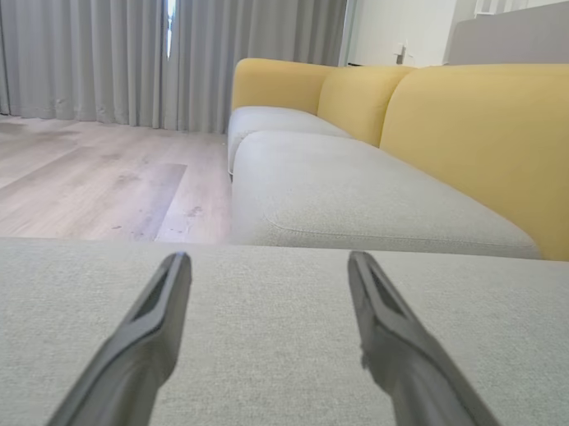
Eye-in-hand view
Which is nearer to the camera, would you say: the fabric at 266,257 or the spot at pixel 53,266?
spot at pixel 53,266

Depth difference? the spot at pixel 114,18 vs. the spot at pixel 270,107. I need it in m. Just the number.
0.67

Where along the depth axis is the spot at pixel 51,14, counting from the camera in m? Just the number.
3.23

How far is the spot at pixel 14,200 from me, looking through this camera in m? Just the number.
1.53

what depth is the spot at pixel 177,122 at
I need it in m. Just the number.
3.63

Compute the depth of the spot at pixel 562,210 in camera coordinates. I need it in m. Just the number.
0.78

